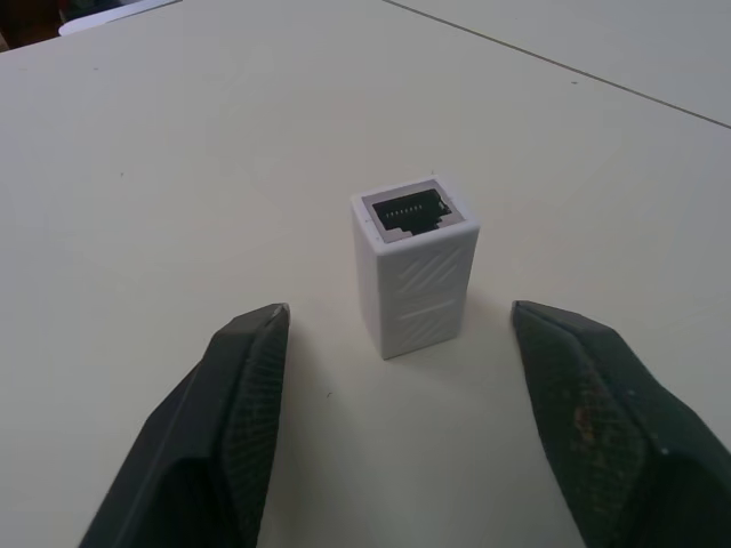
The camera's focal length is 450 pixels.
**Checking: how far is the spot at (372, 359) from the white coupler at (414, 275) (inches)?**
1.0 in

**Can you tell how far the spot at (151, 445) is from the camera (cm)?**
6.1 cm

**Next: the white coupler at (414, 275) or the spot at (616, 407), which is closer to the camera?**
The spot at (616, 407)

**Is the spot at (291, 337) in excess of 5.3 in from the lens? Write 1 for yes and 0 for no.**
0

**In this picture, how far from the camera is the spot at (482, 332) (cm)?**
10.5 cm

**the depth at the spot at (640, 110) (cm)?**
17.0 cm

